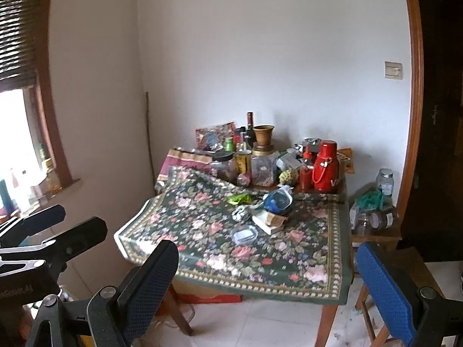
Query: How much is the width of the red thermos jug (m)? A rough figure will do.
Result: 0.09 m.
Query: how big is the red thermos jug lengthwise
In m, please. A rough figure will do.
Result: 0.19 m.
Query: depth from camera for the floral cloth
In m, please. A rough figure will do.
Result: 0.56 m.
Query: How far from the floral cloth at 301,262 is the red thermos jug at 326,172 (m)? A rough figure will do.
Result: 0.38 m.
